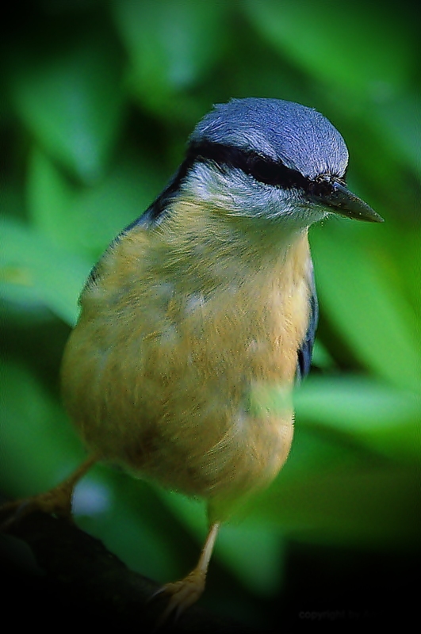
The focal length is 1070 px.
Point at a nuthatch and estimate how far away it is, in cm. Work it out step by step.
Pixel: (211, 312)
Opposite edges: (167, 613), (278, 102)
Span in the image = √((278 − 167)² + (613 − 102)²) = 523 px
Physical span ≈ 8.8 cm
Distance = focal length × physical span / span in the image = 1070 × 8.8 / 523 = 18.0 cm
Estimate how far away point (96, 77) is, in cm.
18.5
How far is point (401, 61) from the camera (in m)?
0.188
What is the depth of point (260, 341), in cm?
18.0
